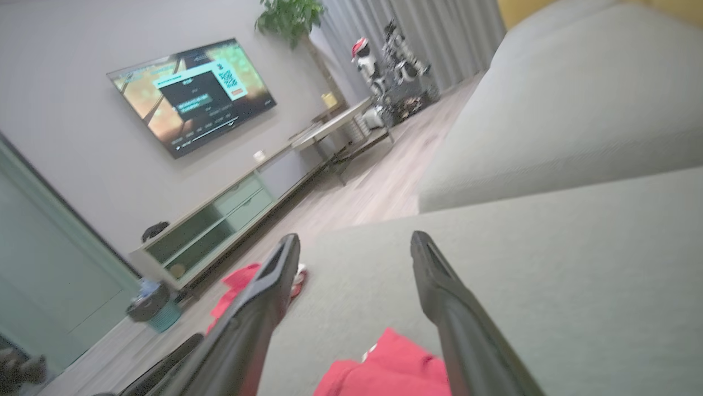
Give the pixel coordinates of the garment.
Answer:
[390,371]

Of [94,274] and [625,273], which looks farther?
[94,274]

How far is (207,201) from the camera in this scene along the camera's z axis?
6.728 ft

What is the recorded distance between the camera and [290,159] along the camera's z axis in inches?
103.39

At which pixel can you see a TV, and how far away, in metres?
[194, 93], 2.398 metres

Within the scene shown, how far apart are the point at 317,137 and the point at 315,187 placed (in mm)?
749

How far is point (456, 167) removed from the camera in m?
0.574

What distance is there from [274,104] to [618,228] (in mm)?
3096

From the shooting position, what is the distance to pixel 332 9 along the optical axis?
3.703 metres

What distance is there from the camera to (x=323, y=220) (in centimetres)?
182.9

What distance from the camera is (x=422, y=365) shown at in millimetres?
198

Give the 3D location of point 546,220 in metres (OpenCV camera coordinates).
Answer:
(0.198, 0.023, 0.276)

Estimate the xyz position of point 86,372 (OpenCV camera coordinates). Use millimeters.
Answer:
(-1884, 1231, 1766)

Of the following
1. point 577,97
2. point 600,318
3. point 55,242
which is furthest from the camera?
point 55,242

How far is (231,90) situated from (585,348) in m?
2.989

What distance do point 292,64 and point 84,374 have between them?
3435 mm

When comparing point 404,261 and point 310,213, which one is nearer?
point 404,261

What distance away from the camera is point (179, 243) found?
6.561 ft

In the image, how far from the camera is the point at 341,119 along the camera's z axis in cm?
220.8
